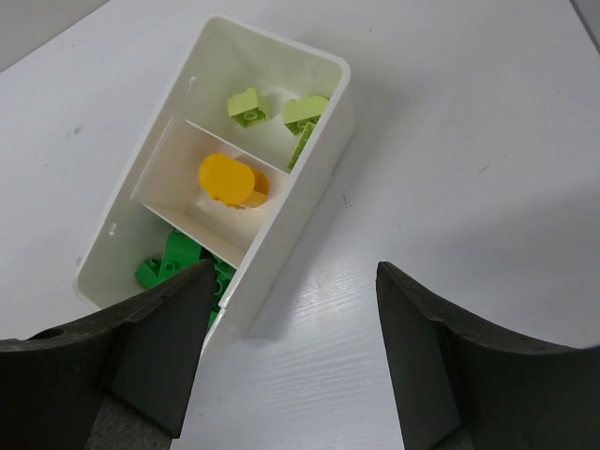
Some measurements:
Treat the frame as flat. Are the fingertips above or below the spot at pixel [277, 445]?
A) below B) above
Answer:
B) above
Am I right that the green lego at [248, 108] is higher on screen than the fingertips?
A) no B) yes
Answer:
B) yes
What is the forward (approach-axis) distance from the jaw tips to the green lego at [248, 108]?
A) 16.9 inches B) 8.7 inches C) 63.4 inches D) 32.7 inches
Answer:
B) 8.7 inches
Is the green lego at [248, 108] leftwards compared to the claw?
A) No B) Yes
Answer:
B) Yes
